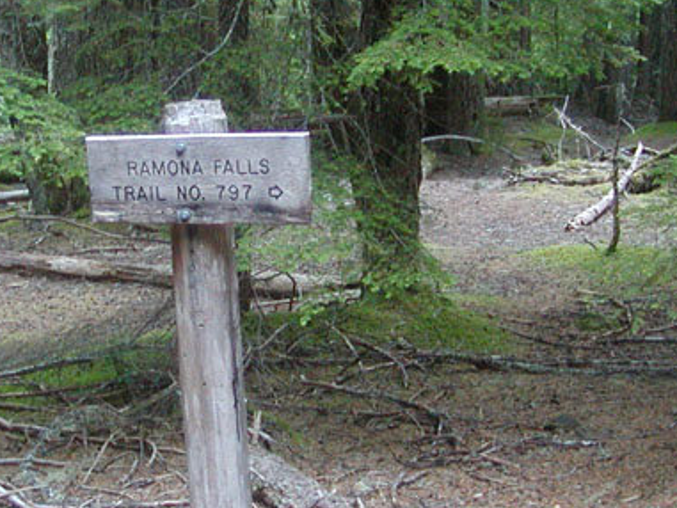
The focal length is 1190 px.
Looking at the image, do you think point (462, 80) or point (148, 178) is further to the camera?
point (462, 80)

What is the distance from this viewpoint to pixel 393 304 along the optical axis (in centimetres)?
979

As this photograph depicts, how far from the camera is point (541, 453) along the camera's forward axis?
714cm

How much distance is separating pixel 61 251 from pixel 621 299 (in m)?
6.66

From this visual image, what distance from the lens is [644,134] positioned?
71.1 feet

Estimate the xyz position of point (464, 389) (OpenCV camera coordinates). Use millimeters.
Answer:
(865, 940, 8378)

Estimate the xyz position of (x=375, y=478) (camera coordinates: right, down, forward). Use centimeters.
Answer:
(21, 129, 691)

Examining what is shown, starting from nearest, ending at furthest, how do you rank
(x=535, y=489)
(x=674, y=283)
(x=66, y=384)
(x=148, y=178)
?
(x=148, y=178) < (x=535, y=489) < (x=66, y=384) < (x=674, y=283)

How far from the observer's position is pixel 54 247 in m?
14.2

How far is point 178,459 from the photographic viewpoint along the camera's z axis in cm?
721

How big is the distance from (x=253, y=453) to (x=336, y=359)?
2.07 metres

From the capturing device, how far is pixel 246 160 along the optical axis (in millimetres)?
3876

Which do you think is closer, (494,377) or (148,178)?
(148,178)

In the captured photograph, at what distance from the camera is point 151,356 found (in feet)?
27.4

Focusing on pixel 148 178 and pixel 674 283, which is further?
pixel 674 283

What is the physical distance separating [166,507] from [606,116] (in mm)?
20787

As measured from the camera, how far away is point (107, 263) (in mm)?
12644

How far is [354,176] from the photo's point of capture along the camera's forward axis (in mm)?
7341

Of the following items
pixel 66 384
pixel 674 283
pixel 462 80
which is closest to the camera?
pixel 66 384

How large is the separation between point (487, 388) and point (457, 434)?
96 cm

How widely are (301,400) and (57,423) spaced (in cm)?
167

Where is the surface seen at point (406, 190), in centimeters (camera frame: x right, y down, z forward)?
(50, -47, 897)

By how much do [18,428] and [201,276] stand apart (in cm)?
392
